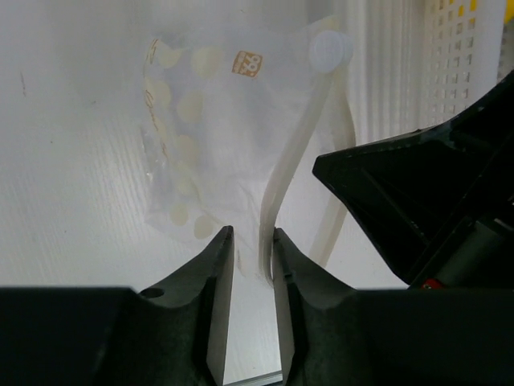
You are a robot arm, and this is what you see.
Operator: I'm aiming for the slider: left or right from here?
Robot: right
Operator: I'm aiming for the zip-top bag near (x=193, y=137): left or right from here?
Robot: left
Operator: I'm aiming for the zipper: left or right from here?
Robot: right
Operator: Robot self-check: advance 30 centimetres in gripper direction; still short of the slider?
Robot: no
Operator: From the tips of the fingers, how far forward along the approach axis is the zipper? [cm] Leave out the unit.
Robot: 12.6
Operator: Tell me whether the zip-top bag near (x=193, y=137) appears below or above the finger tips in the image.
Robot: above
